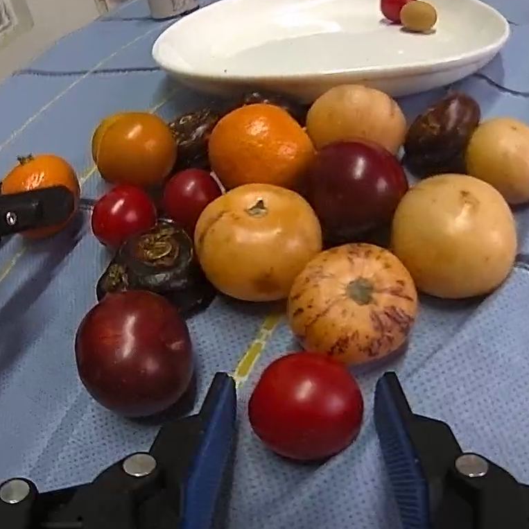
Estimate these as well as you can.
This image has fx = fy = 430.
Relative to the small brownish-yellow round fruit near (508,153), does the small red fruit near (304,403) belong to the foreground or the background of the shot?
(A) the foreground
(B) the background
(A) the foreground
If this photo were mirrored horizontally, would the small brownish-yellow round fruit near (508,153) appear to the left or right of the small red fruit near (304,403)?
(A) left
(B) right
(A) left
